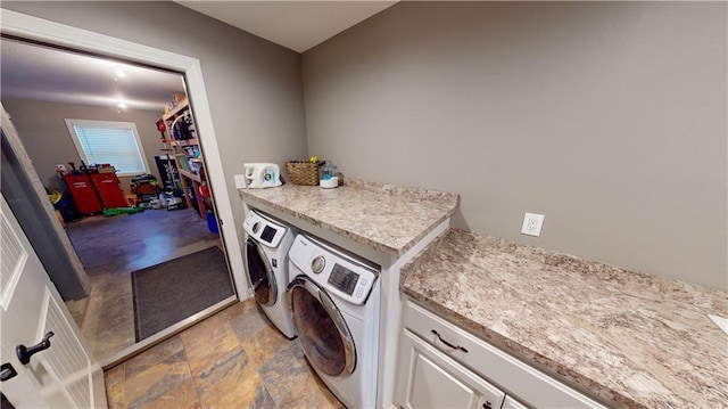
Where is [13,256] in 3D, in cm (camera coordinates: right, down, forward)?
(-119, 18, 71)

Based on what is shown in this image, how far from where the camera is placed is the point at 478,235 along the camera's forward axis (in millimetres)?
1221

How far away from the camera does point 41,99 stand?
3818mm

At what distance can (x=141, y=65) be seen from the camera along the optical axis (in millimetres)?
1218

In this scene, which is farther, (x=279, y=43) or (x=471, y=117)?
(x=279, y=43)

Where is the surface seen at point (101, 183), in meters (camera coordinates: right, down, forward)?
(-5.38, -0.42, 4.32)

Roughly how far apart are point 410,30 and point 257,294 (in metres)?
2.06

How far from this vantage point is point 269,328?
162 centimetres

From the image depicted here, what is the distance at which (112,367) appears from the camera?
1.34 metres

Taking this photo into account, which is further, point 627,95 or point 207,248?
point 207,248

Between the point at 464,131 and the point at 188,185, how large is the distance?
5236mm

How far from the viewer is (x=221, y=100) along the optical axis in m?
1.48

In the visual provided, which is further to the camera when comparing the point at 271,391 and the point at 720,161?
the point at 271,391

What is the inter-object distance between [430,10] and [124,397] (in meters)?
2.73

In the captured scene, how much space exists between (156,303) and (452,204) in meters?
2.56

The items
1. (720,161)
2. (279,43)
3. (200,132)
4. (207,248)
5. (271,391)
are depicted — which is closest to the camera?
(720,161)

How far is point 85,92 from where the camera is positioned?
10.8 ft

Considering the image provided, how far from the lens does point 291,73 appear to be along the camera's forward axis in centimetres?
183

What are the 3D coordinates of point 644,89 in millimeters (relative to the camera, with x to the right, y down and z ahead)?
(1004, -411, 754)

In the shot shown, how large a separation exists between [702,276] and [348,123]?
6.18ft

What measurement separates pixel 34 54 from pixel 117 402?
9.49 feet

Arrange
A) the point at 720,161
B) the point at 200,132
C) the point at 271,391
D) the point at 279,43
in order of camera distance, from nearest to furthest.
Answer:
the point at 720,161
the point at 271,391
the point at 200,132
the point at 279,43

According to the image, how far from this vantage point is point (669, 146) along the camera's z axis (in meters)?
0.75
